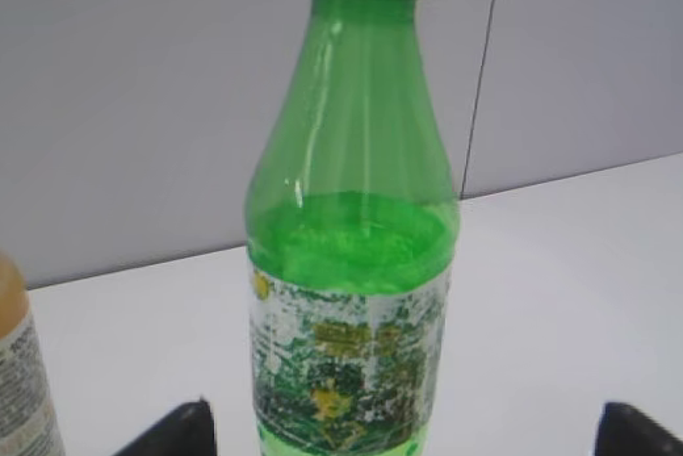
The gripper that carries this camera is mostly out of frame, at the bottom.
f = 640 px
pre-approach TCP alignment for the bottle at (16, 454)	left: 12.3 cm, down: 5.3 cm
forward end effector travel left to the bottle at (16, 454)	7.3 cm
